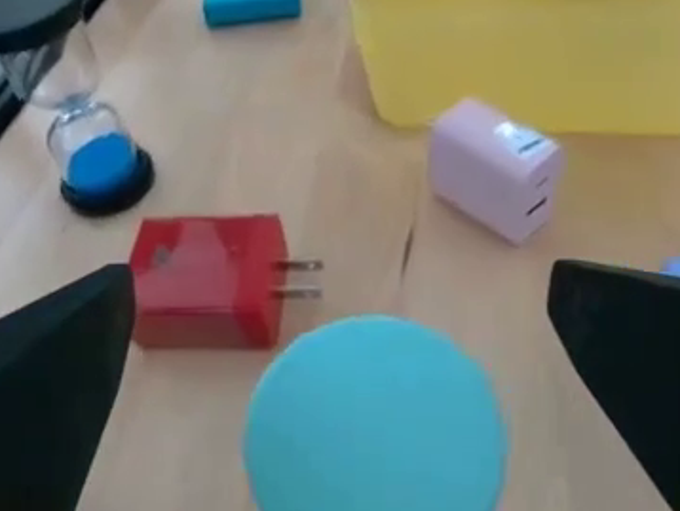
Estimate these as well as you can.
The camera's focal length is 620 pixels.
**Question:** Which way should you move, and how far in each direction, so you point directly at the mint hourglass cylinder? Give it in centimeters.
**Answer:** right 0.4 cm, then down 1.8 cm

**Question:** How far does the hand have to reach forward to get level with the red plug block at column 209, row 280? Give it in centimeters.
**Answer:** 9.9 cm

**Question:** How deep is the lavender block at column 494, row 170 relative to the fingertips, in the gripper's pointing direction? Give it in centimeters.
**Answer:** 11.8 cm

**Question:** Is the robot's tool lined up with the lavender block at column 494, row 170, allowing 4 cm of error? True or false?
**Answer:** false

**Question:** Can you tell how far the mint hourglass cylinder is from the camera? Give it in centimeters.
**Answer:** 10.3 cm

**Question:** Give me the side offset to the red plug block at column 209, row 280, measured from the fingertips. Give it in centimeters.
**Answer:** left 4.0 cm

